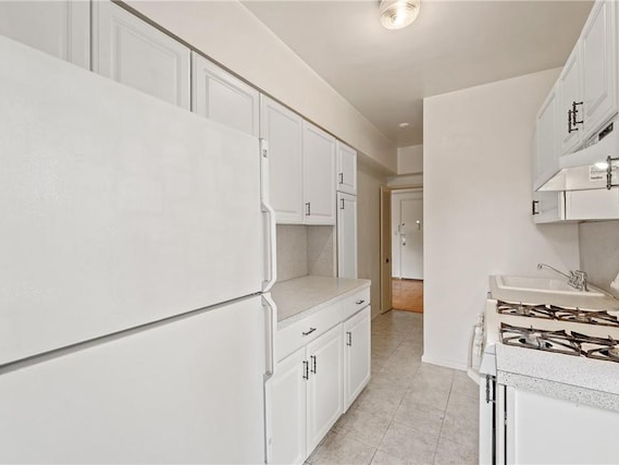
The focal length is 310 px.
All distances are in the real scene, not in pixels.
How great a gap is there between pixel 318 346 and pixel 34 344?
4.73ft

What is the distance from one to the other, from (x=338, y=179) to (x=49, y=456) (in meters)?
2.73

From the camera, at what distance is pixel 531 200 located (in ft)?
8.90

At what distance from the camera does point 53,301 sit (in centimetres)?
61

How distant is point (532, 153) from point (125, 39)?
9.78ft

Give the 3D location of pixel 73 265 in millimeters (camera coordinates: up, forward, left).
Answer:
(-69, 646, 497)

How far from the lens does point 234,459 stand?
1070mm

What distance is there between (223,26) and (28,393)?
1.81m

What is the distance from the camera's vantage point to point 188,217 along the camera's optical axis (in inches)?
35.7

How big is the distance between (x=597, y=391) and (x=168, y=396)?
1296mm

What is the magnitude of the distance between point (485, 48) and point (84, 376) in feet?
9.80

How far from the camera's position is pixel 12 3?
0.99 metres

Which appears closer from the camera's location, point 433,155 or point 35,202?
point 35,202

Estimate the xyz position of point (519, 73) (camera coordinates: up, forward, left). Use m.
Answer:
(1.39, 2.68, -1.84)

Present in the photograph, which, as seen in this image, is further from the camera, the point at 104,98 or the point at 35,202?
the point at 104,98

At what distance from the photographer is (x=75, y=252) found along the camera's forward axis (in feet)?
2.13

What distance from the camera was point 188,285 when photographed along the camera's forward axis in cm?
91

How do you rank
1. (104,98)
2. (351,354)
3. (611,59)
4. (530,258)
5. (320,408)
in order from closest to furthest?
1. (104,98)
2. (611,59)
3. (320,408)
4. (351,354)
5. (530,258)

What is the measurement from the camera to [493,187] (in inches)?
113

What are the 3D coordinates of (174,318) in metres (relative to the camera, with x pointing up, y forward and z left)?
(-0.24, 0.87, 0.38)

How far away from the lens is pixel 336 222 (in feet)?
9.77

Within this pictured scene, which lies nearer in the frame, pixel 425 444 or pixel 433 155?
pixel 425 444

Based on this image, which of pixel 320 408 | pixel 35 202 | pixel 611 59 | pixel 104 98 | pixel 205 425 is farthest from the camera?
pixel 320 408
